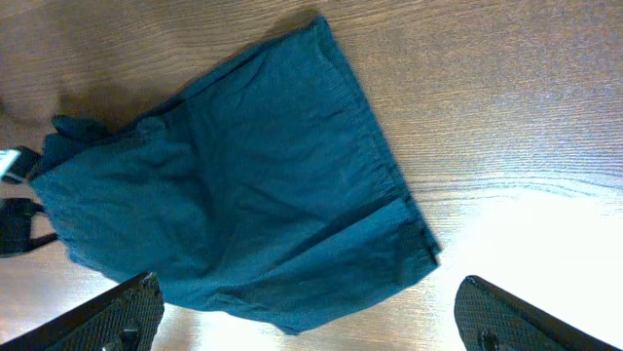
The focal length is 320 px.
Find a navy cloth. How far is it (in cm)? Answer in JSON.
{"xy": [240, 196], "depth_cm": 37.3}
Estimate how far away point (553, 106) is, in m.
0.269
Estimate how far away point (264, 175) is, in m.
0.359
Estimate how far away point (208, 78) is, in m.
0.347
